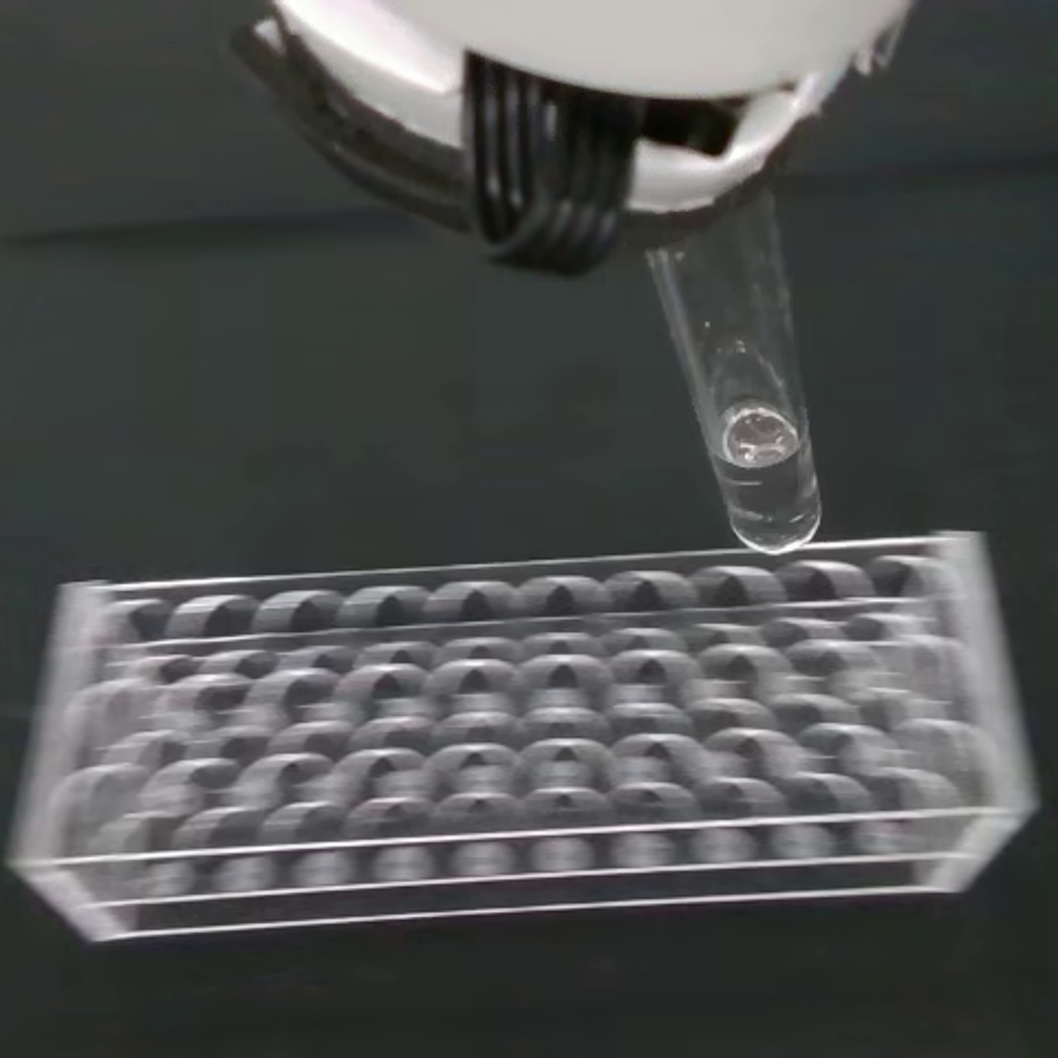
How long is the rack at <519, 728>, as best you can tell? Report lengths in mm. 317
Wider than 49 millimeters? I mean the rack at <519, 728>. yes
what depth is the rack at <519, 728> at
Report lengths in mm. 431
